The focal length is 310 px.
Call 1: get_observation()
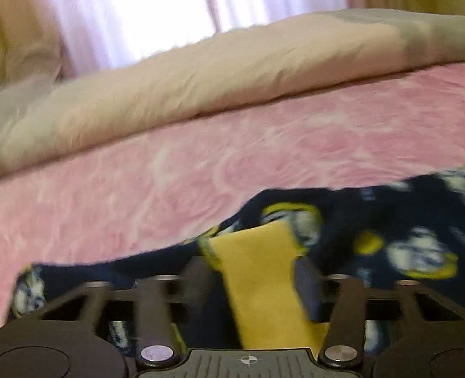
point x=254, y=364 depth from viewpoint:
55 millimetres
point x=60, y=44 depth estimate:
1625 millimetres
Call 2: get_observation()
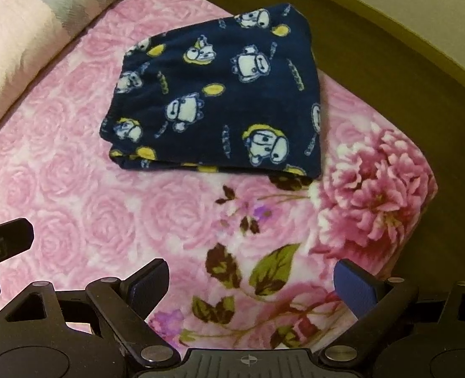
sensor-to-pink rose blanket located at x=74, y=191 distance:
494 millimetres
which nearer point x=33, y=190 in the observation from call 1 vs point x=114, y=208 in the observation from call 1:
Point x=114, y=208 in the observation from call 1
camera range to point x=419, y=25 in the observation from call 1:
592 millimetres
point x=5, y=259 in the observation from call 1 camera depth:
417 millimetres
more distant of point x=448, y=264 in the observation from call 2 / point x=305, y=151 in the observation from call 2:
Point x=448, y=264 in the observation from call 2
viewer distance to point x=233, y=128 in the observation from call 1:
591 millimetres
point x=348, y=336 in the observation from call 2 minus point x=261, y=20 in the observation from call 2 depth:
-387 millimetres
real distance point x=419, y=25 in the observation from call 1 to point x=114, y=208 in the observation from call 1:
788 millimetres
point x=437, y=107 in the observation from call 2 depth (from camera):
1005 millimetres
